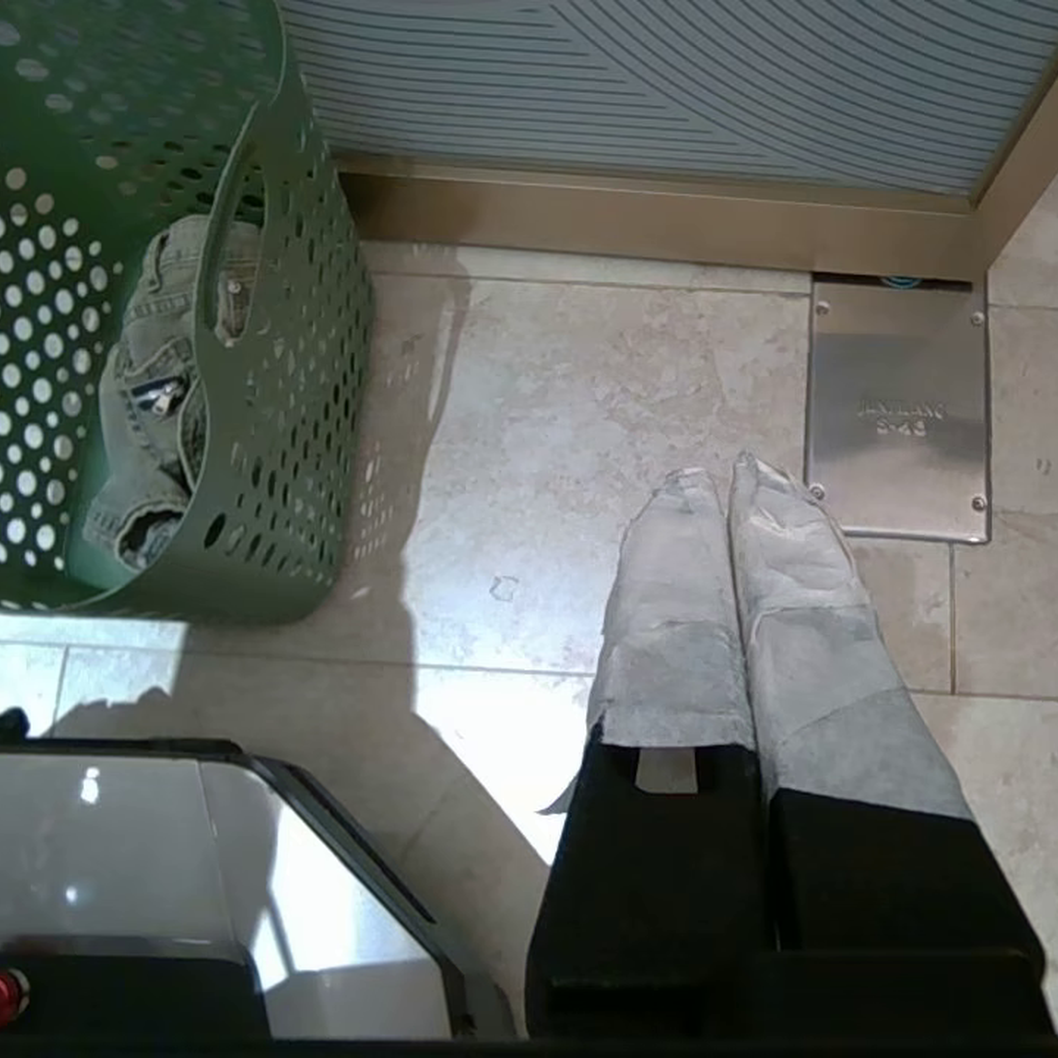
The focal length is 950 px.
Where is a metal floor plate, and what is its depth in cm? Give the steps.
Location: (898, 412)
Opposite edges: (896, 536), (903, 284)
Span in pixels = √((903 − 896)² + (536 − 284)²) = 252 px
Physical span ≈ 22.4 cm
Depth = focal length × physical span / span in pixels = 950 × 22.4 / 252 = 84.4 cm
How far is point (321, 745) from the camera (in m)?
0.749
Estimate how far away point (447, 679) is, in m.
0.759
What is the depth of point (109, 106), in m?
0.659
